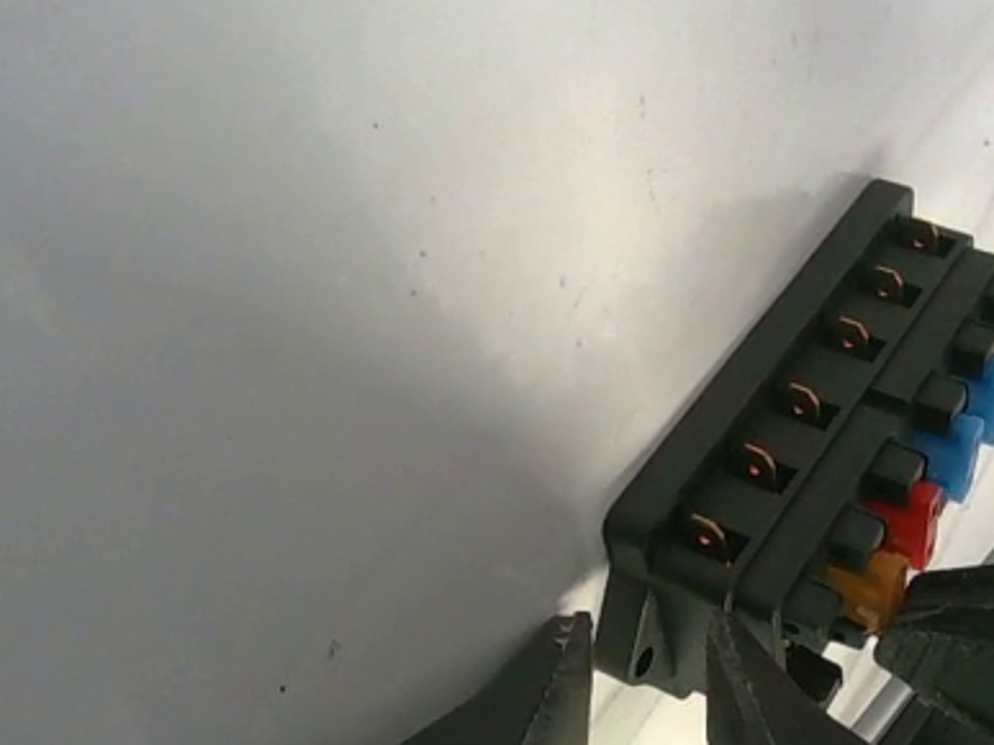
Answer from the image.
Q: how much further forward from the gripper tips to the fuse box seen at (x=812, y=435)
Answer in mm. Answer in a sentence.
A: The gripper's remaining advance to be level with the fuse box seen at (x=812, y=435) is 28 millimetres.
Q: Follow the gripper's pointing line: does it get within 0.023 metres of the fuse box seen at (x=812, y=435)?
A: no
